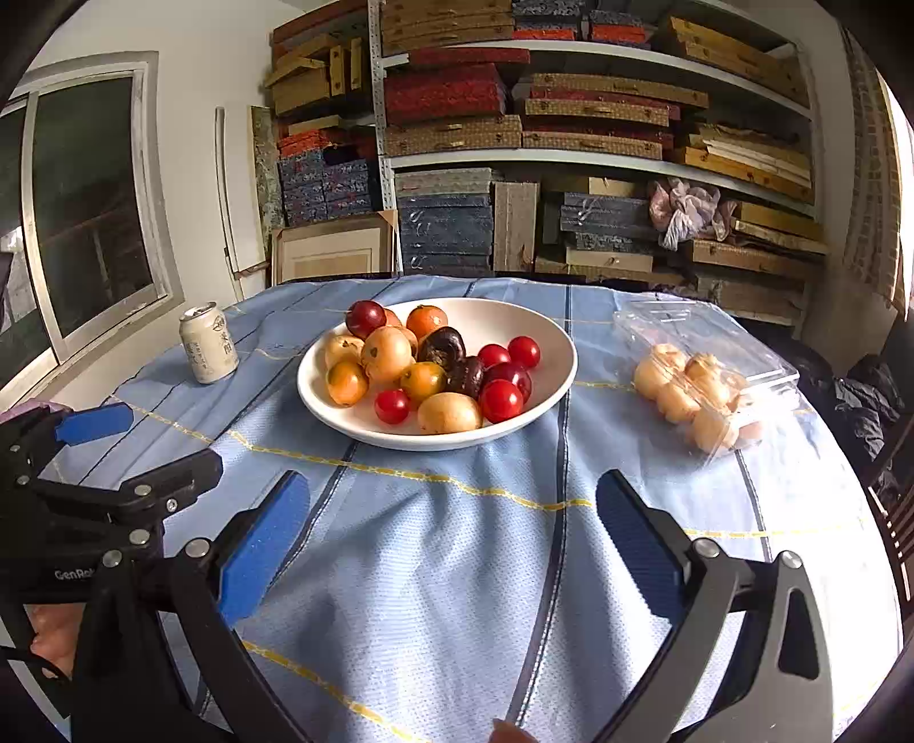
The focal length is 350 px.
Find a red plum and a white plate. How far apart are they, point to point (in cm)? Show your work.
Red plum: at (366, 318), depth ~ 32.5 cm
White plate: at (514, 320), depth ~ 39.1 cm
Offset in the image plane ~ 15.3 cm
Depth offset = 39.1 - 32.5 = 6.6 cm
Distance = sqrt(offset in the image plane**2 + depth offset**2) = sqrt(15.3**2 + 6.6**2) = 16.7 cm
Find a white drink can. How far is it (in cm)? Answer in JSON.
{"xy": [207, 343], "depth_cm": 34.2}
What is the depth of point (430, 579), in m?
0.167
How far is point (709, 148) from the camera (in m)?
0.800
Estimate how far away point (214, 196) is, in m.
1.119
